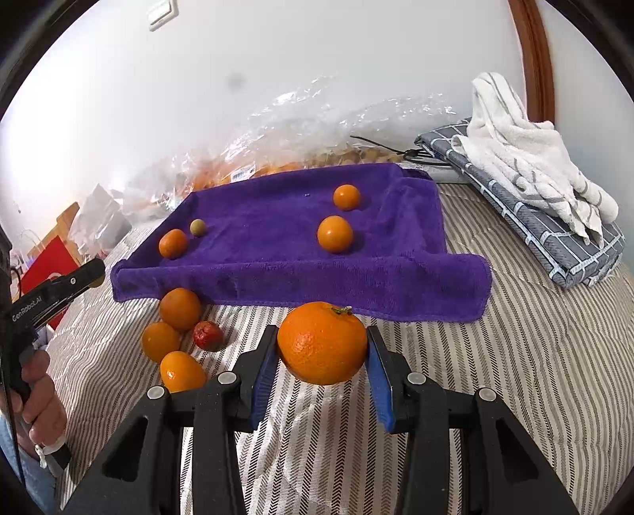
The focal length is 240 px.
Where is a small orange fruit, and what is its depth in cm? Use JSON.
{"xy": [335, 235], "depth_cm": 20.6}
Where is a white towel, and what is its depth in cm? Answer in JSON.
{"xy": [489, 145], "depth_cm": 21.1}
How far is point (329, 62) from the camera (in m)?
0.332
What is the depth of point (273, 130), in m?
0.388
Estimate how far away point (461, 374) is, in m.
0.120
